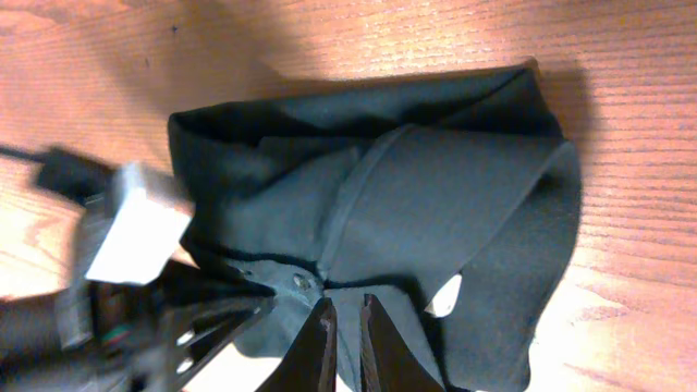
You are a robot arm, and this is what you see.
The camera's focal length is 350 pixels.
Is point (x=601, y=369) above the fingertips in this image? no
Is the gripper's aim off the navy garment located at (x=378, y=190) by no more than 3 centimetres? yes
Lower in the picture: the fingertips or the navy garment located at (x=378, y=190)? the fingertips
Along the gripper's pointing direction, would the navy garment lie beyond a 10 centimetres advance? no
